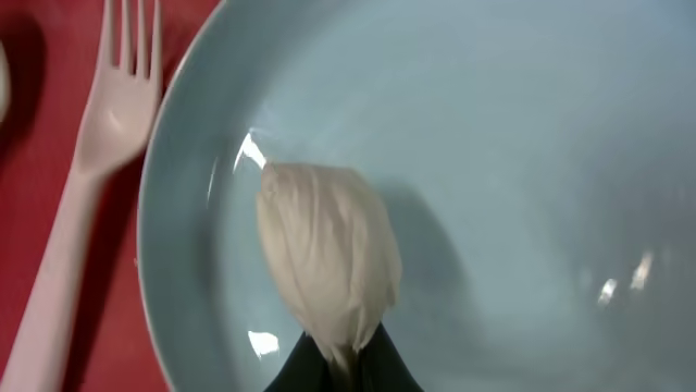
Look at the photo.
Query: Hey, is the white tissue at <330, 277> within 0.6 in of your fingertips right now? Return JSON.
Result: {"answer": false}
